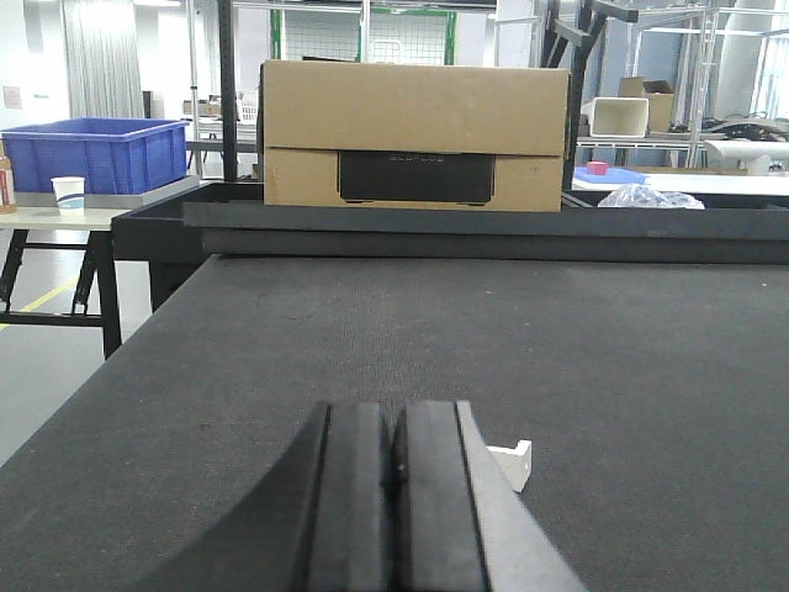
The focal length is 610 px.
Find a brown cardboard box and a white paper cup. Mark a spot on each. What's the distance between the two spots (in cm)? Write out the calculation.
Brown cardboard box: pixel (413, 130), depth ≈ 92.3 cm
White paper cup: pixel (68, 193), depth ≈ 135.4 cm
Difference in the image plane ≈ 73.5 cm
Depth difference = 135.4 - 92.3 = 43.1 cm
Total distance = √(difference in the image plane² + depth difference²) = √(73.5² + 43.1²) = 85.2 cm
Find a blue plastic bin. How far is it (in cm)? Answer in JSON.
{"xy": [93, 153], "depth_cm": 141.3}
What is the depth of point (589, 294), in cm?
78.5
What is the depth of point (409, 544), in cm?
7.5
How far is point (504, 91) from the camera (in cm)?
92.1
